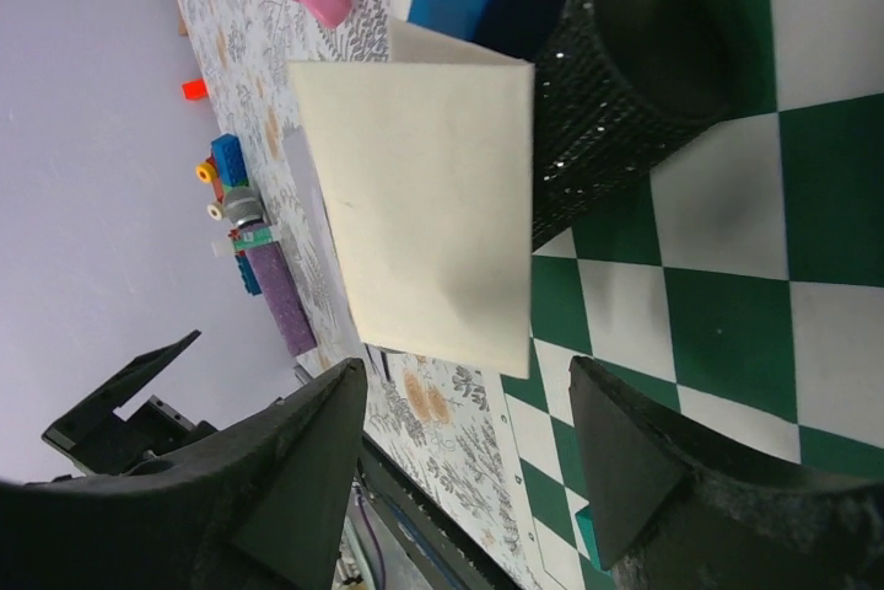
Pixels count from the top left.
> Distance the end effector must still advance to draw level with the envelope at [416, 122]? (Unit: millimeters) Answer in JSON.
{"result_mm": 35}
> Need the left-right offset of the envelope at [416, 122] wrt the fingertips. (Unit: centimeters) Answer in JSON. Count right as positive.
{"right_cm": -1.2}
